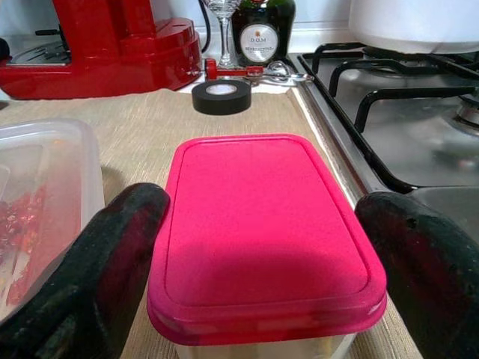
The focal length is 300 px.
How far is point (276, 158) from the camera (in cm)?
12.4
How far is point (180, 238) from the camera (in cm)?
8.7
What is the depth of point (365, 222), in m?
0.10
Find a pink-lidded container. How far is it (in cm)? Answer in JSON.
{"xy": [261, 224], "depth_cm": 9.3}
